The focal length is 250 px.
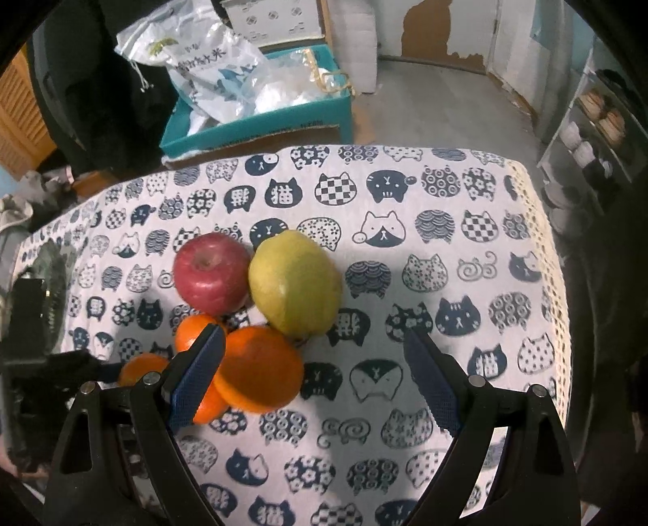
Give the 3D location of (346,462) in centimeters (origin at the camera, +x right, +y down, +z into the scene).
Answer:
(2.7, 16.3, 15.3)

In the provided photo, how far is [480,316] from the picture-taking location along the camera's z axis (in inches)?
6.98

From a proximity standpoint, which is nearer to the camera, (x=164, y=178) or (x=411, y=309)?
(x=411, y=309)

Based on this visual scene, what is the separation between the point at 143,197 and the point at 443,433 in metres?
0.434

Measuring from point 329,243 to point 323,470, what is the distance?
8.08 inches

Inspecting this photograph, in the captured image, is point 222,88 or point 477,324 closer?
point 477,324

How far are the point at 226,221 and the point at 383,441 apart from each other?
261 mm

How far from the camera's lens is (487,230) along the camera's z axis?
202 millimetres

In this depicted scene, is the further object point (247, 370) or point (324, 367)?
point (324, 367)

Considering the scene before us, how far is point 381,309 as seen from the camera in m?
0.205

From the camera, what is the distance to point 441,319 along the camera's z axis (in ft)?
0.620

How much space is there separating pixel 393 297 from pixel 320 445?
0.464ft

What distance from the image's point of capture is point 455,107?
822 millimetres

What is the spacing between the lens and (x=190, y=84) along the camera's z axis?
0.355 metres

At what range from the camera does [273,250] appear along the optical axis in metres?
0.178

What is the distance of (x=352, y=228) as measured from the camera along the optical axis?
9.24 inches

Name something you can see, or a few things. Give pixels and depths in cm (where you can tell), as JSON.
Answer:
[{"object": "shelf rack", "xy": [600, 134]}, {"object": "orange", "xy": [259, 370], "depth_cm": 15.1}, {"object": "pear", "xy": [296, 283], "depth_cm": 16.3}, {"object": "teal box", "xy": [259, 121], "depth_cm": 35.6}]

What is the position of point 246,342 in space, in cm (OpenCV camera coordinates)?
(-4.7, 5.6, 16.4)
